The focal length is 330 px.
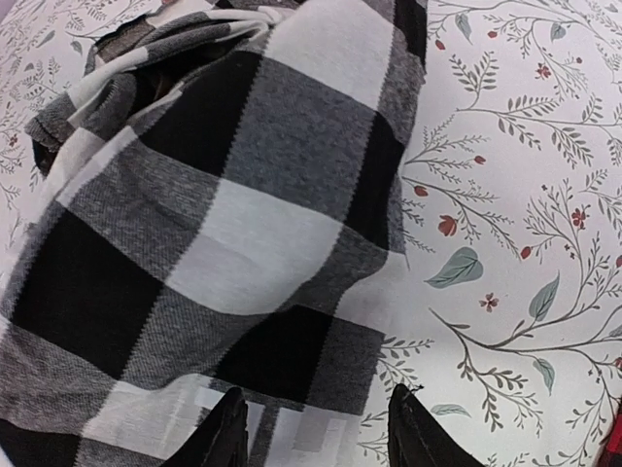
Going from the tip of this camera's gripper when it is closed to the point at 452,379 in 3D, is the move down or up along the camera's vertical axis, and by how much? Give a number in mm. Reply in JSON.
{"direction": "down", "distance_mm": 28}

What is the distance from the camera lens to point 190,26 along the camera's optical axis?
131 millimetres

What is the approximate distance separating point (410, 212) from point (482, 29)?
0.531 feet

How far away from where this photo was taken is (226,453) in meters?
0.073

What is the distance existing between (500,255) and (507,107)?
0.099 meters

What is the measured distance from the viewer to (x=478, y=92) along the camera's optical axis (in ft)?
0.611

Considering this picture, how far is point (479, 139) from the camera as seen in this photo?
0.180m

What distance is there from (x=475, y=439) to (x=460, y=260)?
4.17 inches

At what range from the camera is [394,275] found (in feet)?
0.555

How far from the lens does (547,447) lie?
0.461 ft

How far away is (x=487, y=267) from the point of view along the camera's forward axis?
16.7 centimetres

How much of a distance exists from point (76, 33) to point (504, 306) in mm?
438

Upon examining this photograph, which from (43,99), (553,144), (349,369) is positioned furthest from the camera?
(43,99)

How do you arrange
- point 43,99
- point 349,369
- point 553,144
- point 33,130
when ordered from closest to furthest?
1. point 33,130
2. point 349,369
3. point 553,144
4. point 43,99

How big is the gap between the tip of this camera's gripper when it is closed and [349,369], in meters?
0.062

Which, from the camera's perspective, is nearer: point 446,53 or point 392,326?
point 392,326

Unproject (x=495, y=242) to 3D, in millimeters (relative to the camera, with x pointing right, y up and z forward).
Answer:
(103, -6, 169)

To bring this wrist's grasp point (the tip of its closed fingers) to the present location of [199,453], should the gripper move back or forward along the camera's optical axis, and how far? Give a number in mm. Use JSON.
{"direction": "back", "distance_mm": 35}

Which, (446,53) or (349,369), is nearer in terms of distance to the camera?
(349,369)

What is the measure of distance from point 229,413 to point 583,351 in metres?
0.206

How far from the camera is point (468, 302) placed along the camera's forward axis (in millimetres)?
164

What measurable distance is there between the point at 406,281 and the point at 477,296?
1.65 inches

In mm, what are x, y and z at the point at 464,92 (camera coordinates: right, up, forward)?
(98, 90, 187)

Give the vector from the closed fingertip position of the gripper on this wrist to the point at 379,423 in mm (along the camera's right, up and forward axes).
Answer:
(35, -51, 63)

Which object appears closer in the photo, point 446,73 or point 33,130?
point 33,130

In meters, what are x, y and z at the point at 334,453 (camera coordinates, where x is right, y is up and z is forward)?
(0.012, -0.121, 0.153)

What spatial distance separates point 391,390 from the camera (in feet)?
0.523
